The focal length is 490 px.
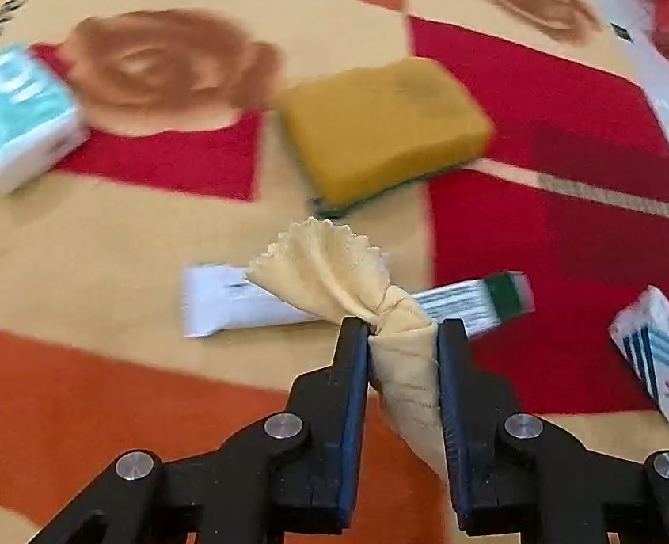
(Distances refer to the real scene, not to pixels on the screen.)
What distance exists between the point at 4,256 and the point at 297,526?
0.190 metres

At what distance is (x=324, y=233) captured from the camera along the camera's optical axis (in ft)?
0.459

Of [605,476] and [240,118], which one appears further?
[240,118]

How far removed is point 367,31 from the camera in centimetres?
29.0

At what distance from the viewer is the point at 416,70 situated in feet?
0.792

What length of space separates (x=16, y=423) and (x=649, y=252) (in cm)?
34.7

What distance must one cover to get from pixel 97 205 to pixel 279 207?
8.7 cm

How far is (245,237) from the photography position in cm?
21.4

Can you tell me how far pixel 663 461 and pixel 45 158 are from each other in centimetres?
25.0

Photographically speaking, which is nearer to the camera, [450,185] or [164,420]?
[164,420]

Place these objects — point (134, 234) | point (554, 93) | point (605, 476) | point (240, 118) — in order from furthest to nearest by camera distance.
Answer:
1. point (554, 93)
2. point (240, 118)
3. point (134, 234)
4. point (605, 476)

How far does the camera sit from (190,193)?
0.218m

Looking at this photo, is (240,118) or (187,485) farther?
(240,118)

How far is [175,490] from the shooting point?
0.237 feet

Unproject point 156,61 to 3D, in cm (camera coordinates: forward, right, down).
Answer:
(24.6, -10.5, -11.5)

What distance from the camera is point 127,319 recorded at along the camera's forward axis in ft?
0.618

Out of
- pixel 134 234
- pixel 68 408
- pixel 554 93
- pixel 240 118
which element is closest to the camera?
pixel 68 408

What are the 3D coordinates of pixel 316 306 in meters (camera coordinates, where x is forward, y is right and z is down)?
(0.128, -0.005, 0.009)

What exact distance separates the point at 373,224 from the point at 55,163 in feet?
0.526

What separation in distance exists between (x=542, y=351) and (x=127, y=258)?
0.194 metres

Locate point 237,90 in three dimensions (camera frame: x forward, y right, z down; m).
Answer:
(0.247, -0.054, -0.096)

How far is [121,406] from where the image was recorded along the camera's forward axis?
0.173 m

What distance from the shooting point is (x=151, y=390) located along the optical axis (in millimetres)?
179
